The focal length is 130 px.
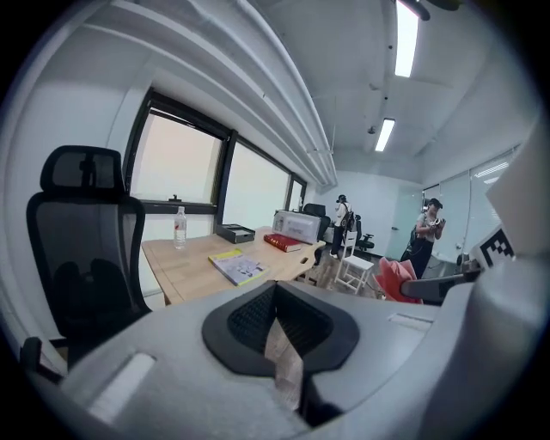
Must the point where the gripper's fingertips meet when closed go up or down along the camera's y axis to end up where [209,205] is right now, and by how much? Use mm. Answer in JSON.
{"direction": "up", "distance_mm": 180}

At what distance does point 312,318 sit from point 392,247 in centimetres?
486.2

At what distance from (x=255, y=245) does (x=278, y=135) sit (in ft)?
4.701

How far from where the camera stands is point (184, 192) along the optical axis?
1053 mm

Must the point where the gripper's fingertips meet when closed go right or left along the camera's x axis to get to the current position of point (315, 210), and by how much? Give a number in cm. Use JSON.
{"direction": "right", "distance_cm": 60.8}

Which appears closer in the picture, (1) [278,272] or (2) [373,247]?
(1) [278,272]

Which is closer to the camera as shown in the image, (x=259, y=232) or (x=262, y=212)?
(x=259, y=232)

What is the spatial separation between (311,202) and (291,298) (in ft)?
12.148

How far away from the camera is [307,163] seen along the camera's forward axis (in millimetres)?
2576

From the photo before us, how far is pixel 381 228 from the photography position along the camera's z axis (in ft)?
11.018

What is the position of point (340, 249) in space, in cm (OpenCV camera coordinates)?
(179.2, 85.6, 323.4)

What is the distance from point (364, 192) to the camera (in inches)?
141.88

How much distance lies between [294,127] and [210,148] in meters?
0.980

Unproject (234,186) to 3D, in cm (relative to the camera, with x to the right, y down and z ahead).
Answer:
(-49.6, -39.6, 153.6)

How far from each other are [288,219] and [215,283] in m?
0.902

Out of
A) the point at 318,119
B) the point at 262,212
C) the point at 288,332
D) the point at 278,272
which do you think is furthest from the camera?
the point at 262,212

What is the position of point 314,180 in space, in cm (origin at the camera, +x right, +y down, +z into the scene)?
(107.8, -101.6, 329.6)

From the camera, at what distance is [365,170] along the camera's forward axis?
3.580 metres

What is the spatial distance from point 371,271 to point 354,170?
3105 mm

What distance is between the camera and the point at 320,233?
1659 millimetres

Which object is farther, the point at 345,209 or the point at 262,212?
the point at 345,209

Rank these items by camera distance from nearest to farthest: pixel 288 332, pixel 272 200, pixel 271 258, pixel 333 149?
1. pixel 288 332
2. pixel 271 258
3. pixel 272 200
4. pixel 333 149

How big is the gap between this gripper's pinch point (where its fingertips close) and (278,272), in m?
0.533

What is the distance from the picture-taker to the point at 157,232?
2.901ft

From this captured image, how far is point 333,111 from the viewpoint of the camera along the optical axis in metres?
2.253

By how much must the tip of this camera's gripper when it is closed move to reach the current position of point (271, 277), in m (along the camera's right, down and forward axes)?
(-0.019, 0.213, 0.443)

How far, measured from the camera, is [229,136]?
1235mm
